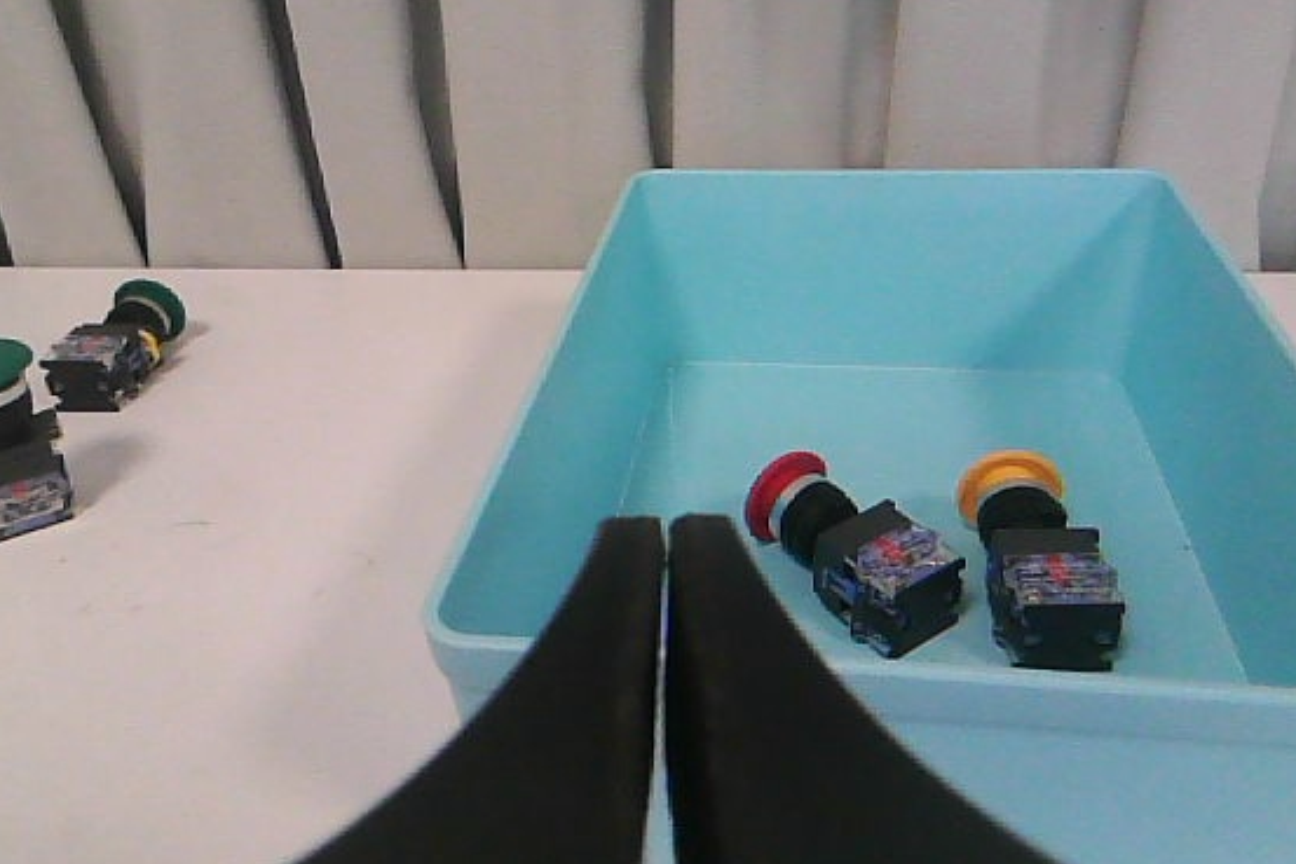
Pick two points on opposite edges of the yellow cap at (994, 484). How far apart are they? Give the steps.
Physical span ≈ 3.7 cm
Endpoints: (957, 496), (1056, 467)
Span in the image = sqrt((1056 - 957)^2 + (496 - 467)^2) = 103 px
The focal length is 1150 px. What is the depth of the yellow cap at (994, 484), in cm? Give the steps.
Distance = focal length * physical span / span in the image = 1150 * 3.7 / 103 = 41.3 cm
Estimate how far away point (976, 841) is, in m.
0.06
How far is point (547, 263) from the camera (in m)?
0.70
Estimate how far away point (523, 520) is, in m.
0.36
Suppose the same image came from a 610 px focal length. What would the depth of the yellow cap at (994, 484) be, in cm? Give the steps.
Distance = focal length * physical span / span in the image = 610 * 3.7 / 103 = 21.9 cm
